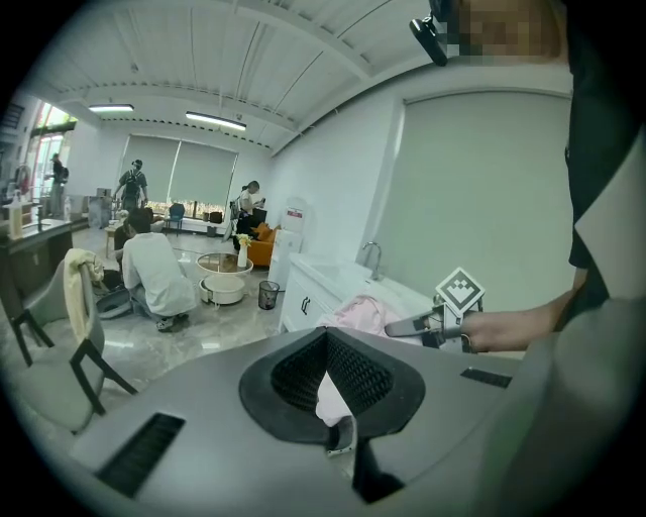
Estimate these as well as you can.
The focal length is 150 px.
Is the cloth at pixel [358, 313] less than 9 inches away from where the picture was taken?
Nope

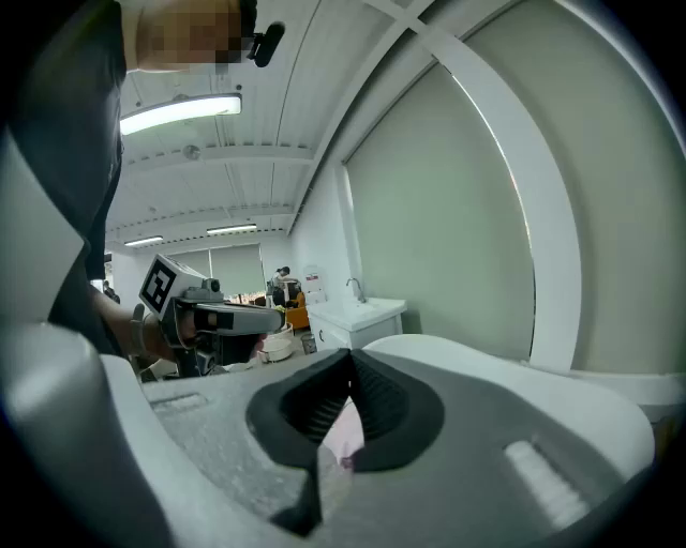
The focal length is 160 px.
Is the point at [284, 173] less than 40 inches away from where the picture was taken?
Nope

